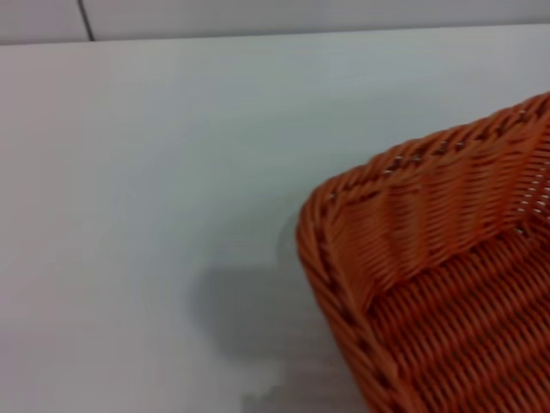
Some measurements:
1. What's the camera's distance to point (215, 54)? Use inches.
16.6 inches
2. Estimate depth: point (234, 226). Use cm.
34.1 centimetres
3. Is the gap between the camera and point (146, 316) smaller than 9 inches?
No
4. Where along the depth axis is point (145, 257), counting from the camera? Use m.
0.328 metres
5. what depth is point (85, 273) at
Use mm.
321 millimetres
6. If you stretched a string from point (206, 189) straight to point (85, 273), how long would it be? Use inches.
3.7 inches
